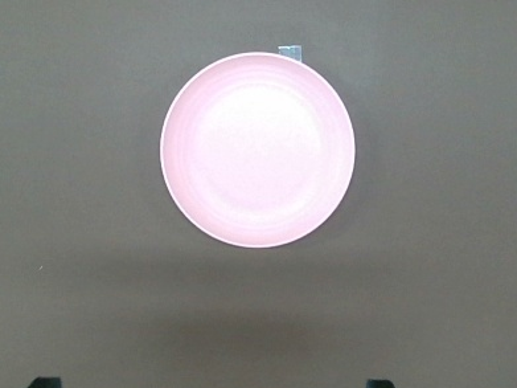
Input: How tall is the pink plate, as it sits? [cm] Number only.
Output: 2.0
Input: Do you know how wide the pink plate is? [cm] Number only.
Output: 19.8
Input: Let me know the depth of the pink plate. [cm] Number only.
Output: 53.8
